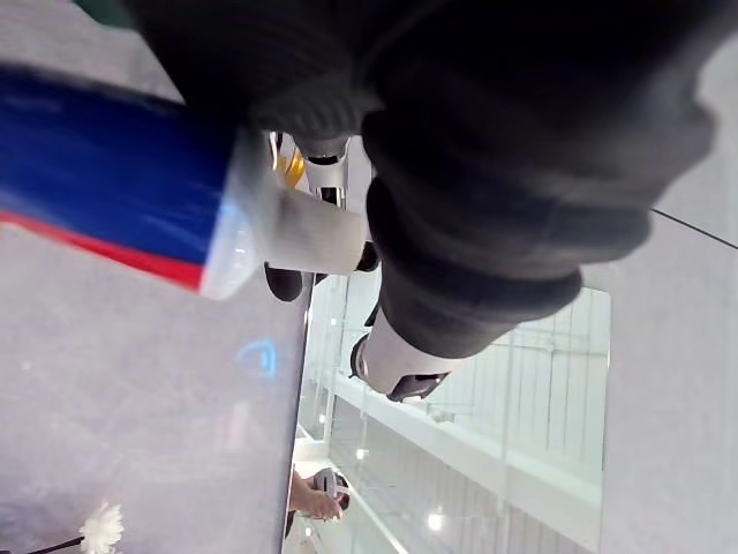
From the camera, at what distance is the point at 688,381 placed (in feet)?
2.38

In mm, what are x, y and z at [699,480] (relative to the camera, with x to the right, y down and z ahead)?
(617, 368, 668)

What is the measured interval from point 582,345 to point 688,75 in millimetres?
760

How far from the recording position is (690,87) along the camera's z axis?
0.292ft

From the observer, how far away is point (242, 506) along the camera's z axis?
0.34m

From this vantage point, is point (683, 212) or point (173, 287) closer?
point (173, 287)

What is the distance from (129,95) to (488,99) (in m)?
0.09

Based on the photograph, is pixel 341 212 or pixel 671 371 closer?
pixel 341 212

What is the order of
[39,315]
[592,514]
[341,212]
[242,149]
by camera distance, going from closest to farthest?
[242,149], [341,212], [39,315], [592,514]

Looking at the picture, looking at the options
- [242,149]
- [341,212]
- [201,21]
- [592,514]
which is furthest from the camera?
[592,514]

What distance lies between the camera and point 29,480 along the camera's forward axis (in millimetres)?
270

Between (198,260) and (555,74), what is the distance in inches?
4.13

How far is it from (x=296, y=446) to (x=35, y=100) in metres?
0.35

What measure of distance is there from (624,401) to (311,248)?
30.06 inches

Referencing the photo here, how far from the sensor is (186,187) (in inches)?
3.58

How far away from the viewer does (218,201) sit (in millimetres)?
94

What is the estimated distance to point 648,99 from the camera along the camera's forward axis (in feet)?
0.29

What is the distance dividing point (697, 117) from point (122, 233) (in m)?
0.16

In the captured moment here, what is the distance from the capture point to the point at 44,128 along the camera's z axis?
0.342 feet

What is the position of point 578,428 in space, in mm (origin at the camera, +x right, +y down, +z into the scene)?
(409, 287, 721)

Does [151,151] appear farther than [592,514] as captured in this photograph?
No

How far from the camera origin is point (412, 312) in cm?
11.5

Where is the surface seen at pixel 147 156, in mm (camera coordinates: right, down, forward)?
(-59, -34, 88)
